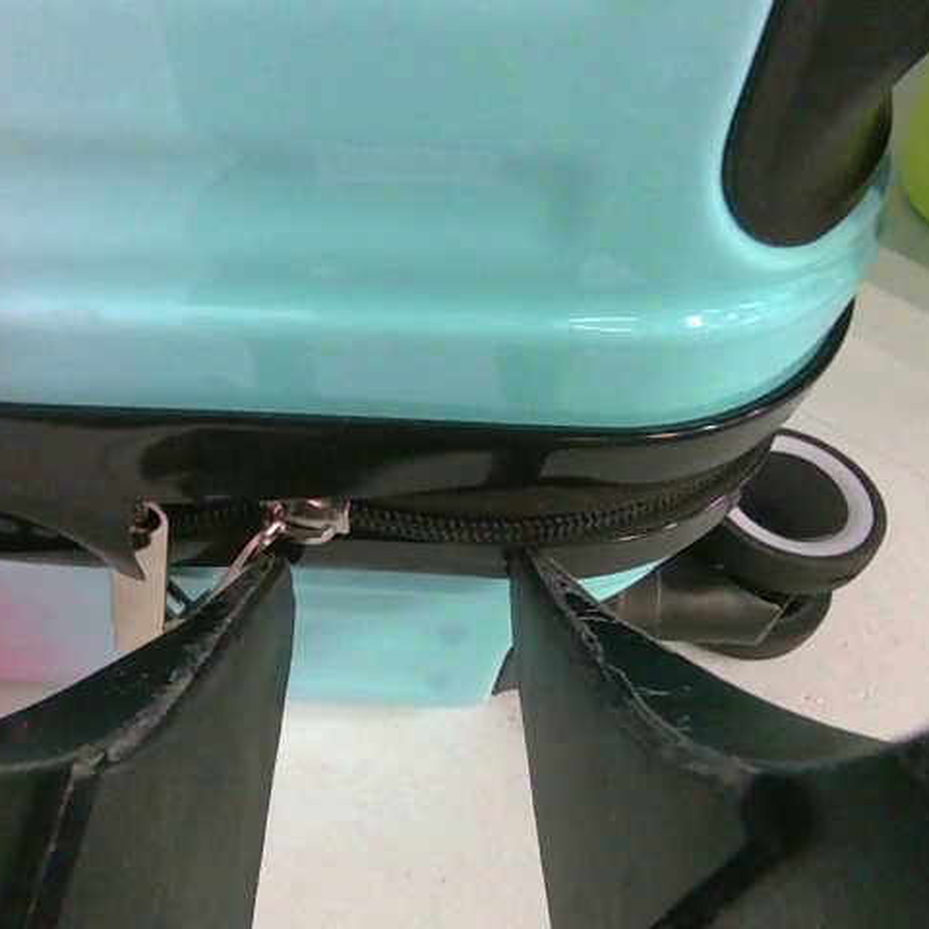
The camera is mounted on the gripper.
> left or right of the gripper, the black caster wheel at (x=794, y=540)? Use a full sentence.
With the gripper as reference, the black caster wheel at (x=794, y=540) sits to the right.
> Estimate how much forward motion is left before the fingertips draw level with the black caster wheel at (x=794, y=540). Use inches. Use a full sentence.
Depth-wise, along the approach, the black caster wheel at (x=794, y=540) lies in front of the fingers by 1.7 inches.
